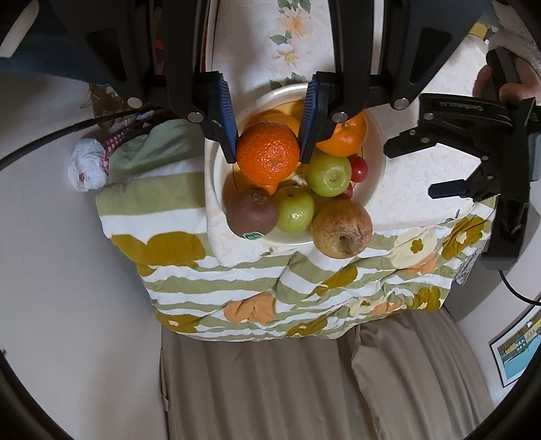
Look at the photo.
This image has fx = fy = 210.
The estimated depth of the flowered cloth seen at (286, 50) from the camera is 16.4 centimetres.
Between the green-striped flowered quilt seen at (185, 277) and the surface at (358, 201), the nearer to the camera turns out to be the surface at (358, 201).
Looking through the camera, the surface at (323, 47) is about 16.5 centimetres away.
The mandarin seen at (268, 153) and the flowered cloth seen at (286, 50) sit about 14.8 centimetres from each other.
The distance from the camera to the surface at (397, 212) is 32.6 centimetres.
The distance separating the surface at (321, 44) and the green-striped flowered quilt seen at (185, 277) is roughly 67.3 centimetres.
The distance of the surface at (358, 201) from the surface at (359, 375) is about 119.4 centimetres.
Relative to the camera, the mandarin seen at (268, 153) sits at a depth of 10.1 centimetres.
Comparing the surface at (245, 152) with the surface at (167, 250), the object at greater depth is the surface at (167, 250).
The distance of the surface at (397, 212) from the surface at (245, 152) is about 33.2 centimetres.
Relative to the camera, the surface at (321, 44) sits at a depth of 16.3 centimetres.
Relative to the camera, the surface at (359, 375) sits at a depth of 82.5 centimetres.
